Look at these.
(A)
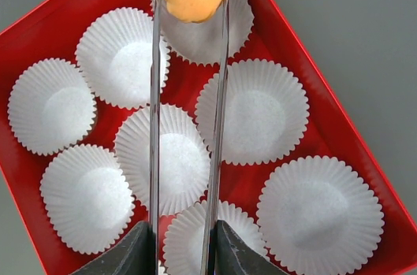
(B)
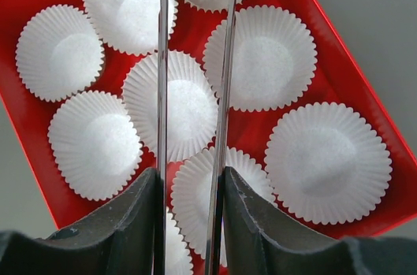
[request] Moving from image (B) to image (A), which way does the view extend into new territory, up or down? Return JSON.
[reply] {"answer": "up"}
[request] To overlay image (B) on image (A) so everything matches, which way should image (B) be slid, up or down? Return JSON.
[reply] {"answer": "down"}
